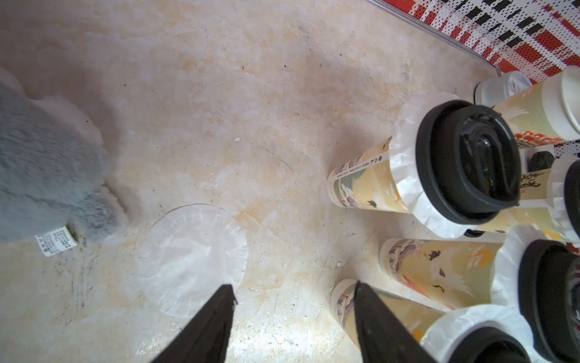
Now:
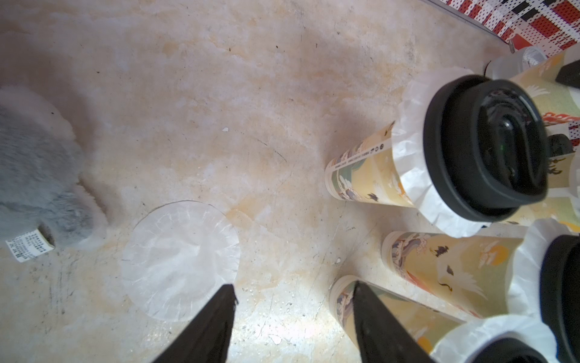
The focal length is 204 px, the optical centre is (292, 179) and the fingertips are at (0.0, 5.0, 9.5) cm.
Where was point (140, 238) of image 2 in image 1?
[156, 238]
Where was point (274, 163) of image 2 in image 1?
[280, 171]
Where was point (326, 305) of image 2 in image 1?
[327, 307]
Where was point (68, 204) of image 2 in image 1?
[96, 203]
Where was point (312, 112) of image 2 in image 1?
[316, 125]
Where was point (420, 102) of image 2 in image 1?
[413, 121]
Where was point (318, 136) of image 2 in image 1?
[321, 147]
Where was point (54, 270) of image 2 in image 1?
[76, 265]
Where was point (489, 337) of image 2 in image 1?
[472, 324]
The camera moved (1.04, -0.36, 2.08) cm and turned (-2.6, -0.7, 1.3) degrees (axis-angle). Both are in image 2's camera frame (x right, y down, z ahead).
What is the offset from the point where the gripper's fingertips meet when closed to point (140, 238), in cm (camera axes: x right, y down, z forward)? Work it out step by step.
In image 1: (156, 238)
Lens distortion: small
Without the rotation = (156, 238) rotated by (2.6, 0.7, -1.3) degrees = (162, 231)
Disparity in x = 162 - 140 = 22 px
Pixels from centre = 162 - 292 = -130 px
Depth = (focal length * move right - pixels from centre * move ahead) / disparity = (204 * 1.04 - (-130) * 2.08) / 22 = (212.16 - (-270.4)) / 22 = 482.56 / 22 = 21.9 cm
Right of the camera ≈ -16.4 cm
Down from the camera ≈ 6.0 cm
Offset = (right, down, depth) - fingertips = (-16.4, 6.0, 21.9) - (0.0, 5.0, 9.5) = (-16.4, 1.0, 12.4) cm
Would closing now pinch that exact spot? no
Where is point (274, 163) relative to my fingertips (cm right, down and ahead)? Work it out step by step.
In image 1: (280, 171)
Lens distortion: small
Without the rotation = (280, 171) rotated by (2.6, 0.7, -1.3) degrees = (282, 162)
Disparity in x = 282 - 274 = 8 px, too small to triangulate
Depth ≈ 27.0 cm
Right of the camera ≈ -2.4 cm
Down from the camera ≈ -1.9 cm
Offset = (right, down, depth) - fingertips = (-2.4, -1.9, 27.0) - (0.0, 5.0, 9.5) = (-2.4, -6.9, 17.5) cm
Would closing now pinch that exact spot? no
